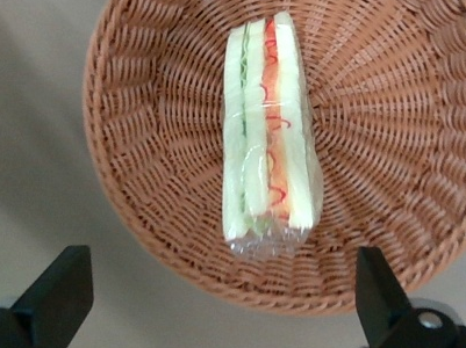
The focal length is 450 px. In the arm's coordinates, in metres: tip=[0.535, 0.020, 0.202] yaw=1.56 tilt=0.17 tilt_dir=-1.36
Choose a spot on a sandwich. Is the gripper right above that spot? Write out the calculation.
Sandwich: at (267, 132)
Where the gripper would land: (265, 168)
Error right in the picture ≈ -0.001 m
Error up in the picture ≈ 0.016 m
Picture right, in the arm's axes = (cos(yaw), sin(yaw)) = (cos(1.56), sin(1.56)) = (0.011, 1.000)
Picture up, in the arm's axes = (-sin(yaw), cos(yaw)) = (-1.000, 0.011)
Move = error right · picture right + error up · picture up = -0.001 · (0.011, 1.000) + 0.016 · (-1.000, 0.011) = (-0.016, -0.001) m
New position = tip + move = (0.535, 0.020) + (-0.016, -0.001) = (0.519, 0.019) m
Length of the move = √((-0.016)² + (-0.001)²) = 0.016 m
Lined up (within 0.02 m)? 0.016 < 0.02, so yes
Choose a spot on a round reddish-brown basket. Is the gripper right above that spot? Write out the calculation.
Round reddish-brown basket: at (432, 0)
Where the gripper would land: (265, 168)
Error right in the picture ≈ 0.100 m
Error up in the picture ≈ 0.093 m
Picture right, in the arm's axes = (cos(yaw), sin(yaw)) = (cos(1.56), sin(1.56)) = (0.011, 1.000)
Picture up, in the arm's axes = (-sin(yaw), cos(yaw)) = (-1.000, 0.011)
Move = error right · picture right + error up · picture up = 0.100 · (0.011, 1.000) + 0.093 · (-1.000, 0.011) = (-0.092, 0.101) m
New position = tip + move = (0.535, 0.020) + (-0.092, 0.101) = (0.443, 0.121) m
Length of the move = √((-0.092)² + 0.101²) = 0.137 m
Lined up (within 0.02 m)? 0.137 ≥ 0.02, so no
